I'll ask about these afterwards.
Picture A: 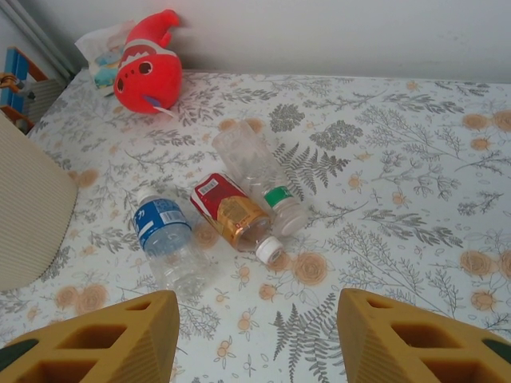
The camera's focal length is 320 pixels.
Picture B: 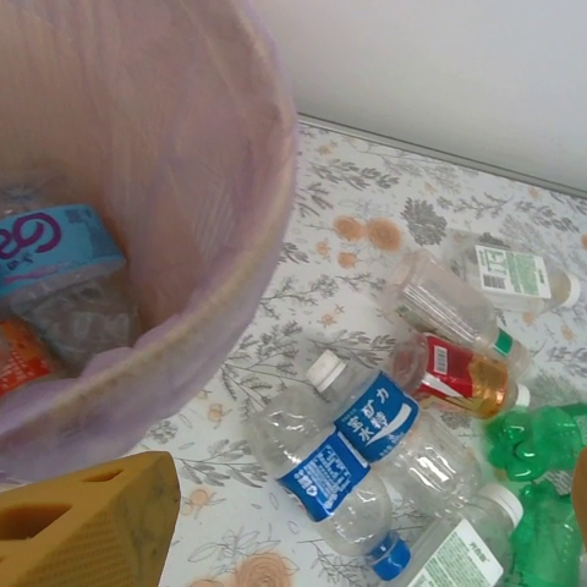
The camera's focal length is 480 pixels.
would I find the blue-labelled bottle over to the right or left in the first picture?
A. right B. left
B
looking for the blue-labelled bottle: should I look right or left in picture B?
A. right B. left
A
